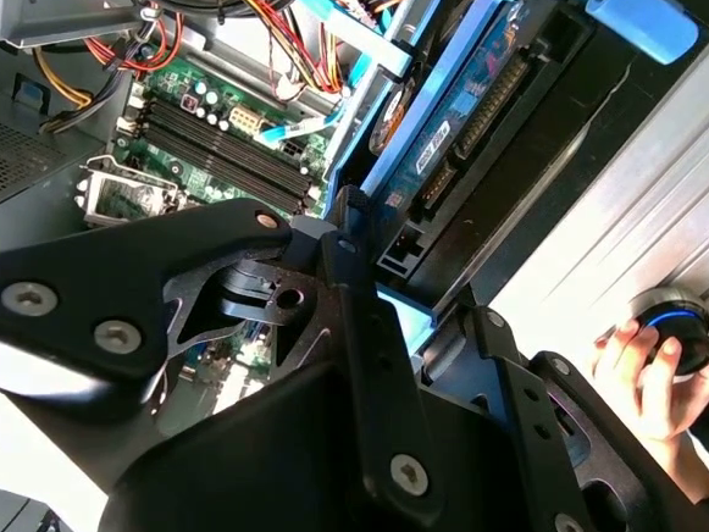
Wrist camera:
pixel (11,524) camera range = 118.6 centimetres
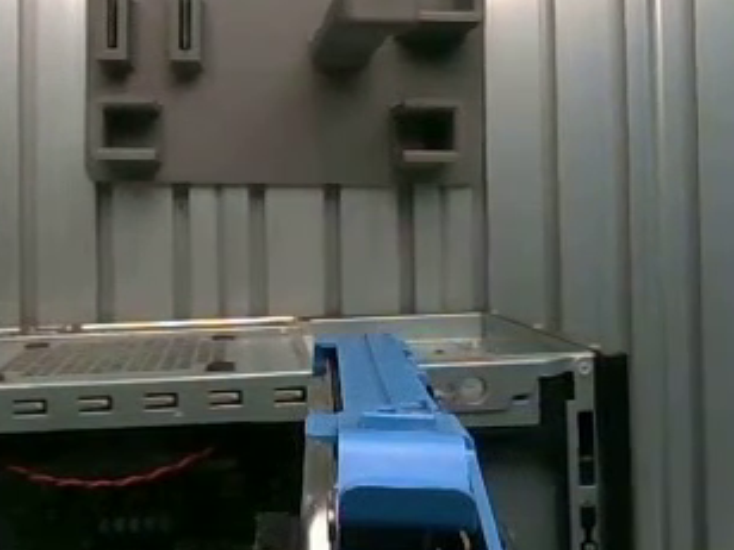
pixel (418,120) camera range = 47.9 centimetres
